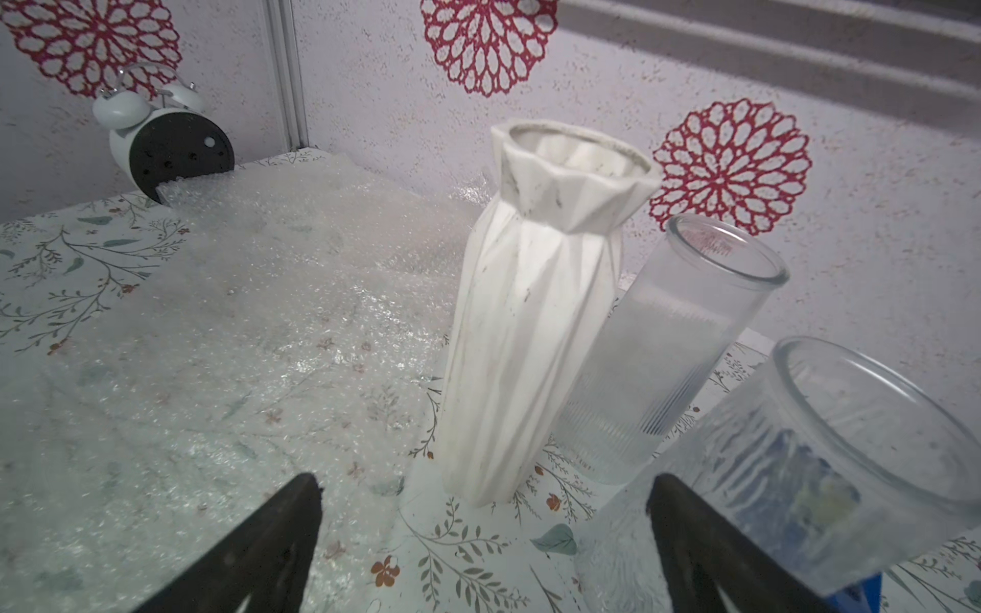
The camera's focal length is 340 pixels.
Starting at the middle of the photo, does the path to the bubble wrap at column 250, row 373 head towards or away from the left border?
Answer: towards
Assuming x increases rightward, does the bubble wrap at column 250, row 373 have a smaller x-coordinate than the image's centre pixel?
Answer: yes
